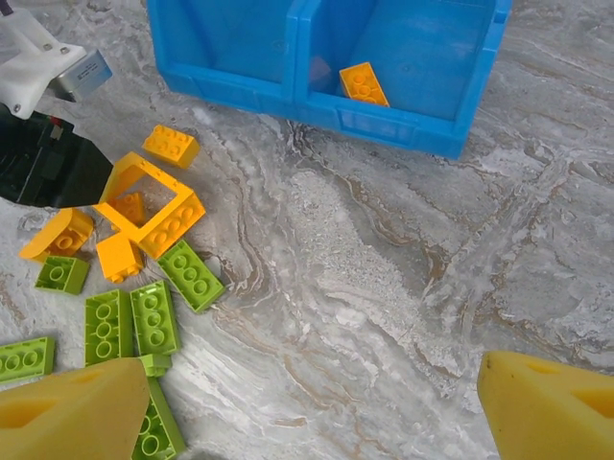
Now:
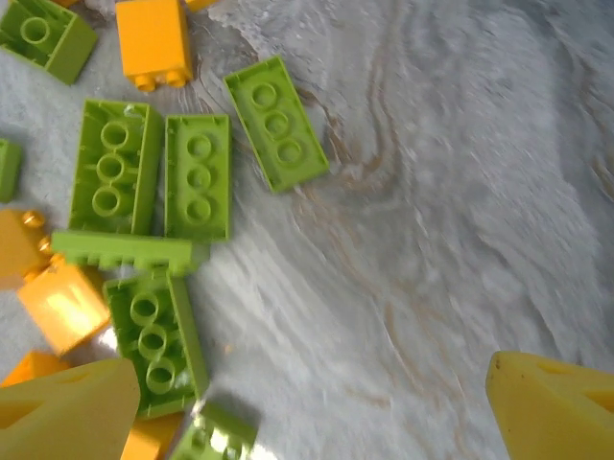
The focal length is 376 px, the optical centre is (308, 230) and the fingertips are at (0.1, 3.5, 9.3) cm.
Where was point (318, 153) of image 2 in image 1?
[215, 281]
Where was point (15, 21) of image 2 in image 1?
[46, 272]
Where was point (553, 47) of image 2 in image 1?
[332, 179]
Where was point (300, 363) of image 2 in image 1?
[241, 414]
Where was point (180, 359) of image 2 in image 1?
[162, 435]
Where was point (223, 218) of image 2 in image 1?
[171, 337]
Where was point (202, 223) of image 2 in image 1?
[160, 344]
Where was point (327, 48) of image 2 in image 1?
[211, 225]
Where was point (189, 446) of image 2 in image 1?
out of view
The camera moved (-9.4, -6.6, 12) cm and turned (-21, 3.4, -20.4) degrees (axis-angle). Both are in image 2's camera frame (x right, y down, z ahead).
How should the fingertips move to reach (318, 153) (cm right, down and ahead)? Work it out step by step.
Same point in image 1: (215, 281)
Lens distortion: small
Without the rotation = (215, 281) rotated by (21, -3.4, 20.4) degrees = (200, 102)
Disparity in x = 200 − 318 = -118 px
Pixels from centre = 200 − 308 = -108 px
Depth = (focal length × move right − pixels from centre × move ahead) ÷ disparity = (376 × (-9.4) − (-108) × 12) ÷ (-118) = (-3534.4 − (-1296)) ÷ (-118) = -2238.4 ÷ (-118) = 19.0 cm
Right of the camera = (x − centre x) × depth ÷ focal length = (318 − 308) × 19.0 ÷ 376 = 0.5 cm
Down from the camera = (y − centre y) × depth ÷ focal length = (153 − 230) × 19.0 ÷ 376 = -3.9 cm
From the fingertips = (right, down, depth) − fingertips = (0.5, -3.9, 19.0) − (0.1, 3.5, 9.3) = (0.4, -7.4, 9.7) cm
Would the fingertips close on that exact spot? no
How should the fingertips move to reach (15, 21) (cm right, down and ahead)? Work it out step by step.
Same point in image 1: (46, 272)
Lens distortion: small
Without the rotation = (46, 272) rotated by (21, -3.4, 20.4) degrees = (18, 21)
Disparity in x = 18 − 15 = 3 px, too small to triangulate
Depth by eye ≈ 18.3 cm
Right of the camera ≈ -14.4 cm
Down from the camera ≈ -10.3 cm
From the fingertips = (right, down, depth) − fingertips = (-14.4, -10.3, 18.3) − (0.1, 3.5, 9.3) = (-14.5, -13.8, 9.0) cm
Would the fingertips close on that exact spot? no
